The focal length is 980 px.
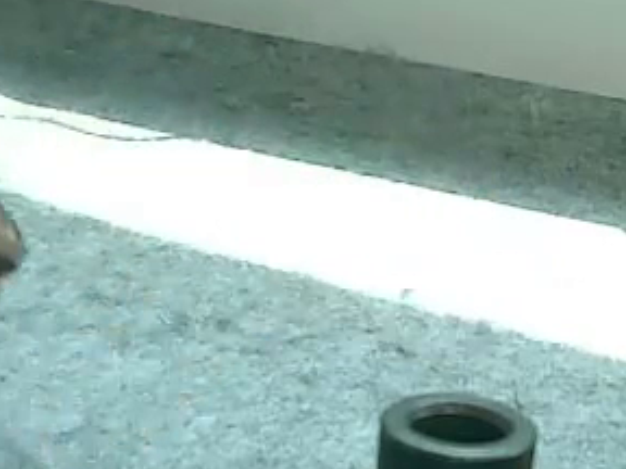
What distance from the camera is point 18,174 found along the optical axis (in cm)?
41.0

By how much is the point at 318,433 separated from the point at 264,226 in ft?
0.36

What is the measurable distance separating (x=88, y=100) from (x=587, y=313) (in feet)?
0.82

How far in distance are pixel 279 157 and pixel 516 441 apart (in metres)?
0.32

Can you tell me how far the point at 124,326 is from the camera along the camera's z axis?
1.081 ft

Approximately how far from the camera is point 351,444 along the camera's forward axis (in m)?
0.28

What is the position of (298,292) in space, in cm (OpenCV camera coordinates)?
(-0.5, 2.0, 34.1)

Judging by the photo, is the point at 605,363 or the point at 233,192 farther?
the point at 233,192

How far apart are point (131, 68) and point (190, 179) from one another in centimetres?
10.5

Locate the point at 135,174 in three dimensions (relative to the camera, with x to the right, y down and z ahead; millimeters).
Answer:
(-68, -23, 408)

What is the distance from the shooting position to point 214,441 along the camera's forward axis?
11.21 inches

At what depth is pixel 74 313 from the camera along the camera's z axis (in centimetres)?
33.6

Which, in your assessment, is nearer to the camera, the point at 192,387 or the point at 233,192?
the point at 192,387

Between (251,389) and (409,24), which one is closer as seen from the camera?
(251,389)

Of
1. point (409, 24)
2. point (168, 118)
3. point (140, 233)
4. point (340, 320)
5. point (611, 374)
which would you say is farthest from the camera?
point (409, 24)

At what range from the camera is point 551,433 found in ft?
0.91

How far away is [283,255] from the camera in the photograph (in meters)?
0.36

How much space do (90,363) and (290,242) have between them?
8.7 cm

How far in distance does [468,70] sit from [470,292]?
17.8cm

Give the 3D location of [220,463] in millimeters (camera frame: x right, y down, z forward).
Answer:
(-26, 64, 277)

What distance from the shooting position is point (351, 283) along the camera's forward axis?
344 mm

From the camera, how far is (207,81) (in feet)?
1.56

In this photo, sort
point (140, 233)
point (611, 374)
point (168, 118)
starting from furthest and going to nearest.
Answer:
point (168, 118) > point (140, 233) > point (611, 374)
